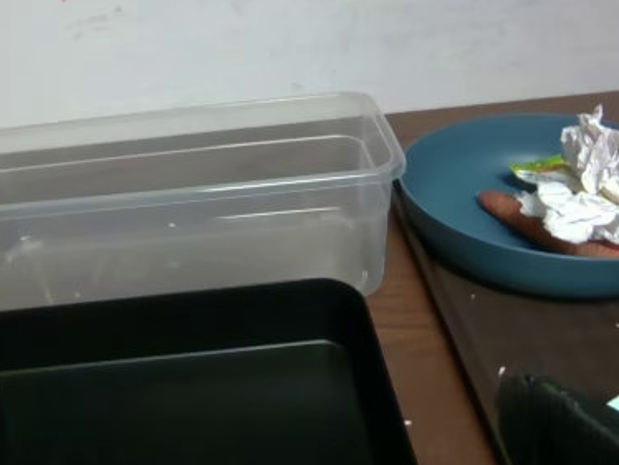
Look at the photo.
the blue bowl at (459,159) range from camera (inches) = 17.6
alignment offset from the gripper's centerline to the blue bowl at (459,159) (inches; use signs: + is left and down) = -6.9, 3.4
